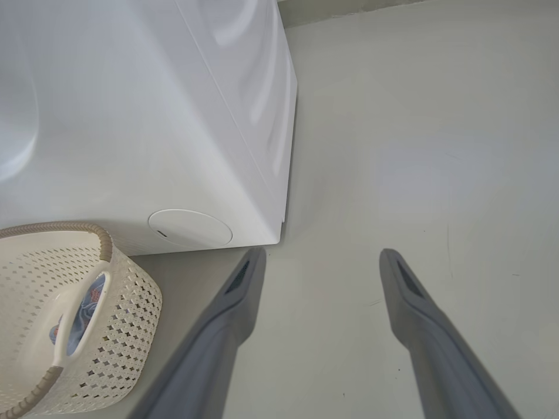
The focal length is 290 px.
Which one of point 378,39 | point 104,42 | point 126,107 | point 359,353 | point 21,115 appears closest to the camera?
point 104,42

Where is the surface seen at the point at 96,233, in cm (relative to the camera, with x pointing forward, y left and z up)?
(38.2, 22.5, -3.0)

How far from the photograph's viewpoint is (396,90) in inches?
22.02

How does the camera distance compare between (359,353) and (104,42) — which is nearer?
(104,42)

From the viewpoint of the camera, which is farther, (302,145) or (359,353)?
(302,145)

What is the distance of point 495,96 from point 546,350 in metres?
0.426

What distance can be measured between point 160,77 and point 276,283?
291 mm

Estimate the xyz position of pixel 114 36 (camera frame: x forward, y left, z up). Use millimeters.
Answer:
(196, 106, 113)

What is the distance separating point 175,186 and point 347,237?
239 mm

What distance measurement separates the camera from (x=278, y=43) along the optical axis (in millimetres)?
496

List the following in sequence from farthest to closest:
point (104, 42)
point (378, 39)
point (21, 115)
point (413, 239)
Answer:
point (378, 39) > point (413, 239) > point (21, 115) > point (104, 42)

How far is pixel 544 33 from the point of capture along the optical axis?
0.527m

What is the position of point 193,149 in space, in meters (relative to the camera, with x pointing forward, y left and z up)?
(0.274, 0.077, 0.055)

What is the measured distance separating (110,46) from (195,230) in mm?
246

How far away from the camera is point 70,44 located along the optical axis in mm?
203

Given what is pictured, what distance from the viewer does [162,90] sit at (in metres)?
0.227

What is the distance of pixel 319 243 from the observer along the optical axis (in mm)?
422

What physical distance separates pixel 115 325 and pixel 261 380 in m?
0.180

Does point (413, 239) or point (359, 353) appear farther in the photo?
point (413, 239)

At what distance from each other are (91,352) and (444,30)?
87.5cm

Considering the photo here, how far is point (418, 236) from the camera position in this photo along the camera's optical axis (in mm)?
379

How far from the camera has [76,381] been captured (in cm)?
30.5

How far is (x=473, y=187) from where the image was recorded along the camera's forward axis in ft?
1.282
